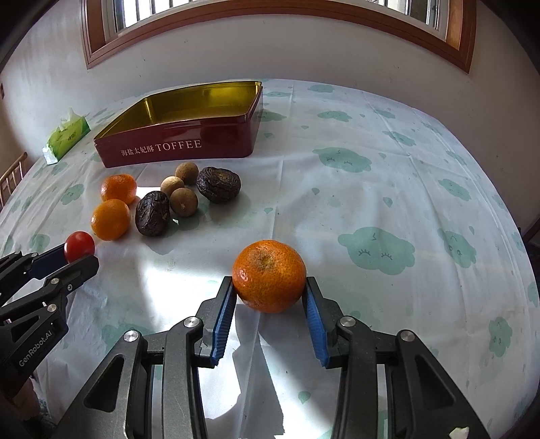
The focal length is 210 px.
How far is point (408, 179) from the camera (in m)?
0.210
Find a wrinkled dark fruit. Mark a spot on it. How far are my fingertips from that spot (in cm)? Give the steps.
Where the fingertips would meet: pixel (271, 286), depth: about 12.9 cm
Wrinkled dark fruit: pixel (220, 185), depth: about 16.1 cm
Forward = object depth - fingertip depth = 16.1 - 12.9 = 3.2 cm
Right of the fingertips: about -4.1 cm
Down from the fingertips: about -7.2 cm
Distance = sqrt(forward^2 + right^2 + down^2) = sqrt(3.2^2 + (-4.1)^2 + (-7.2)^2) = 8.9 cm
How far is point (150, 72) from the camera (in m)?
0.528
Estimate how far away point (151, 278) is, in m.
0.137
